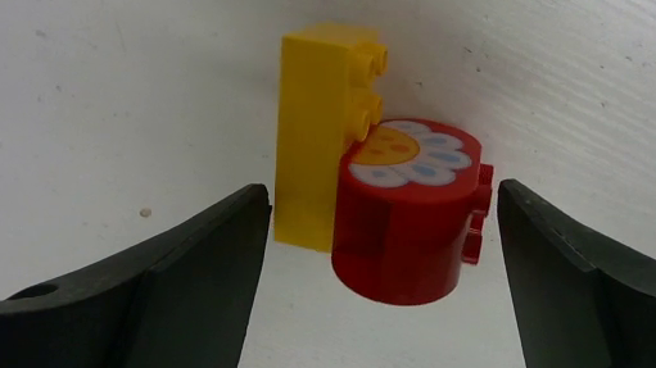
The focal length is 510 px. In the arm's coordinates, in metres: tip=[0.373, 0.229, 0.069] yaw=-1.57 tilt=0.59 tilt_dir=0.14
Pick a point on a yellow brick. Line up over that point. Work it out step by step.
Yellow brick: pixel (315, 136)
Spot straight below the gripper: (382, 191)
Offset right in the image ~ -0.017 m
Offset up in the image ~ 0.020 m
Image right, in the arm's axes = (cos(yaw), sin(yaw)) = (cos(-1.57), sin(-1.57)) = (0.001, -1.000)
Image up, in the arm's axes = (-sin(yaw), cos(yaw)) = (1.000, 0.001)
Move = offset right * image right + offset up * image up = -0.017 * (0.001, -1.000) + 0.020 * (1.000, 0.001) = (0.020, 0.017) m
Target = tip + move = (0.373, 0.229) + (0.020, 0.017) = (0.393, 0.246) m
Length of the move = sqrt(0.020**2 + 0.017**2) = 0.026 m
Lined up before the move (within 0.02 m)? 0.026 >= 0.02, so no
